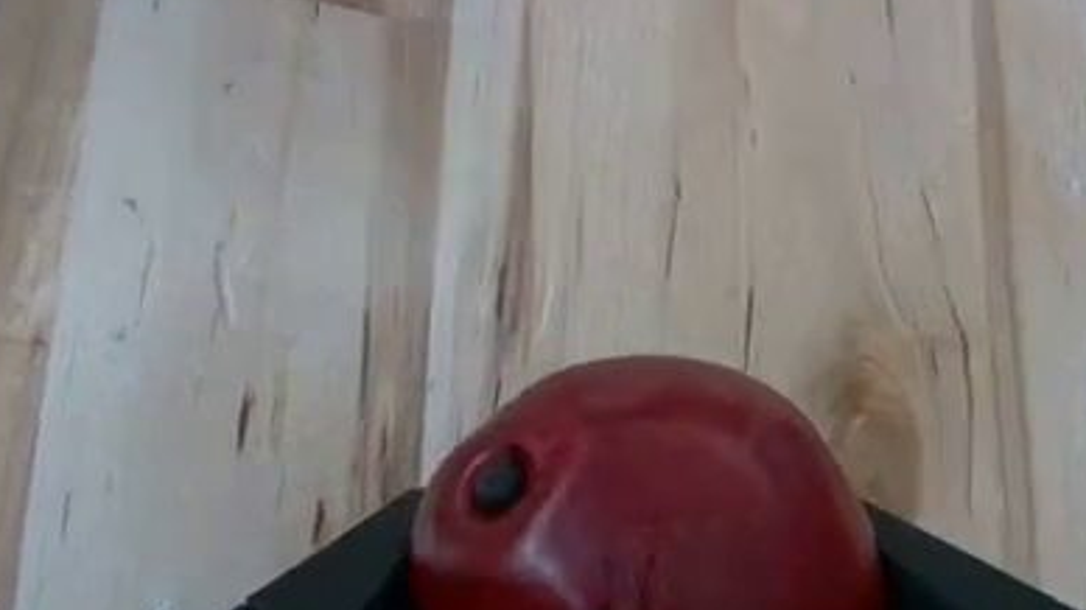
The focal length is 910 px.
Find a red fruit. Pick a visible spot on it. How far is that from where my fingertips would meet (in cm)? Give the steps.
Where the fingertips would meet: at (633, 552), depth ≈ 11.0 cm
Red fruit: at (650, 586), depth ≈ 7.7 cm
Ahead = object depth − fingertip depth = 7.7 − 11.0 = -3.3 cm
Right of the fingertips ≈ -0.2 cm
Down from the fingertips ≈ -0.3 cm
Straight-line distance = √(ahead² + right² + down²) = √((-3.3)² + (-0.2)² + (-0.3)²) = 3.3 cm
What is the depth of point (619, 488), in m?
0.079
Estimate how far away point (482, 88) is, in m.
0.126
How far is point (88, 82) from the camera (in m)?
0.111
